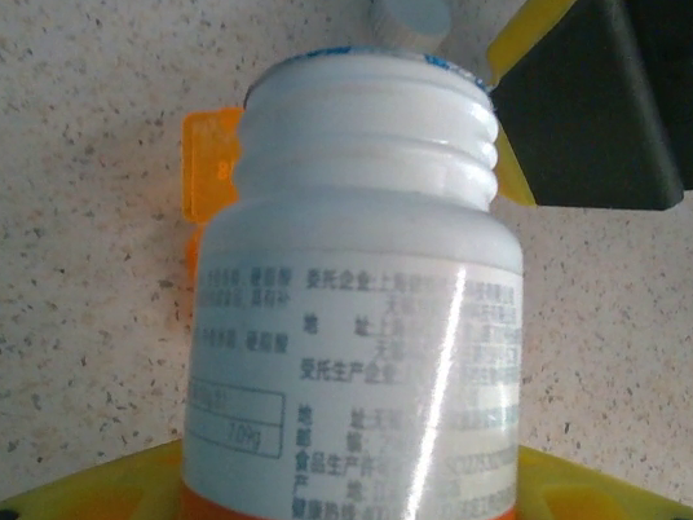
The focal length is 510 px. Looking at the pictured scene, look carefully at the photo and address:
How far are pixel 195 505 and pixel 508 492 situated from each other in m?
0.039

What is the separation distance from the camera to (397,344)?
55 millimetres

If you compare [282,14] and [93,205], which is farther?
[282,14]

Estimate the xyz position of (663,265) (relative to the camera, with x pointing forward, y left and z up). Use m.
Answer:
(0.296, -0.185, -0.004)

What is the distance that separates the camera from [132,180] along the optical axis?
18.7cm

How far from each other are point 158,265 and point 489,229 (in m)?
0.145

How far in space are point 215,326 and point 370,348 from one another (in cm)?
2.0

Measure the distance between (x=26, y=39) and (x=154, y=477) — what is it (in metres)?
0.191

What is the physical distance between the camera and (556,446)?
0.221 m

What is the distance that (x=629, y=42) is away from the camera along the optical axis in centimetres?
11.6

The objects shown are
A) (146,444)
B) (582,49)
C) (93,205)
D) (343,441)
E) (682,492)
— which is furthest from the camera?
(682,492)

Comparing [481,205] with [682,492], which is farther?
[682,492]

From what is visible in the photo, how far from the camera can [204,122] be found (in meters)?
0.145

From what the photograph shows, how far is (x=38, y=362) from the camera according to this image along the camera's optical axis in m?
0.153

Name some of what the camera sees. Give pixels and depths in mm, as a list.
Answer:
- white bottle (358, 317): 54 mm

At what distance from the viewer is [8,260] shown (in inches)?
6.31

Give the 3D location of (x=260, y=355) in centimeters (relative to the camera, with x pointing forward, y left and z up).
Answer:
(5.6, 1.0, -1.1)

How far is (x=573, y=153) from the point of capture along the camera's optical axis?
0.440 feet
